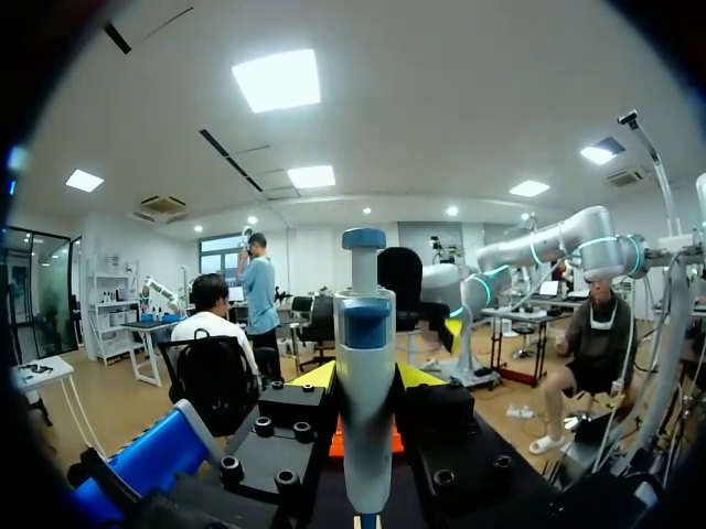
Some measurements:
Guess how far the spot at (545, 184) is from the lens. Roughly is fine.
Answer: 3.0 m
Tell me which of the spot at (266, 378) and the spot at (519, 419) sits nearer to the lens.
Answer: The spot at (519, 419)
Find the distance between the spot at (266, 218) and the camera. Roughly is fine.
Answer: 4.4 m
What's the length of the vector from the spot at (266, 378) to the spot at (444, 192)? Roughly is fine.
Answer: 3.9 m
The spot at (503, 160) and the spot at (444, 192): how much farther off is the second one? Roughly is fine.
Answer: 1.4 m
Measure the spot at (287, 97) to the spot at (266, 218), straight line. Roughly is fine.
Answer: 3.3 m
